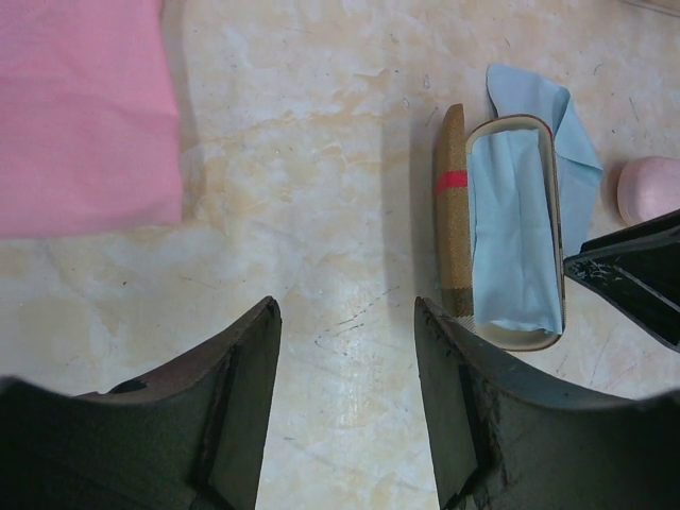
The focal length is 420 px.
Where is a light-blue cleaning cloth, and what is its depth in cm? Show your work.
Position in the image: (515, 294)
Edge pixels: (503, 132), (519, 329)
Size in pixels = √((519 − 503)² + (329 − 132)²) = 198 px
Real size ≈ 13.4 cm
Distance from the camera = focal length × real size ÷ size in pixels = 420 × 13.4 ÷ 198 = 28.4 cm
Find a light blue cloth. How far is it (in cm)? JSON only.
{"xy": [517, 90], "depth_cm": 33.1}
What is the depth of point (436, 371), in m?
0.11
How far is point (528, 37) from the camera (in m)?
0.34
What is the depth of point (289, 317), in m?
0.25
